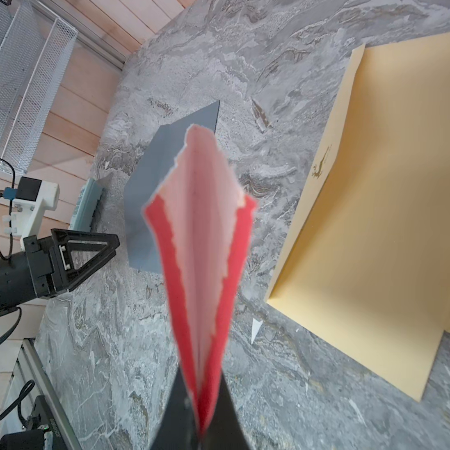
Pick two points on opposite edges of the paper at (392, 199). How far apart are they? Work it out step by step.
Actual size: about 22.2 cm
Opposite edges: (342, 350), (449, 33)
Apparent size = sqrt((449 - 342)^2 + (350 - 33)^2) = 335 px
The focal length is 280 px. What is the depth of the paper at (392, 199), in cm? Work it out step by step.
Depth = focal length * actual size / apparent size = 280 * 22.2 / 335 = 18.6 cm
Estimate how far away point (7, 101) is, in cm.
59.3
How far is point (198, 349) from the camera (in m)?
0.074
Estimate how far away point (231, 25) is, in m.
0.419
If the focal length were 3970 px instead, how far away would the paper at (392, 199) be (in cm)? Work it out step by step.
Depth = focal length * actual size / apparent size = 3970 * 22.2 / 335 = 263.1 cm
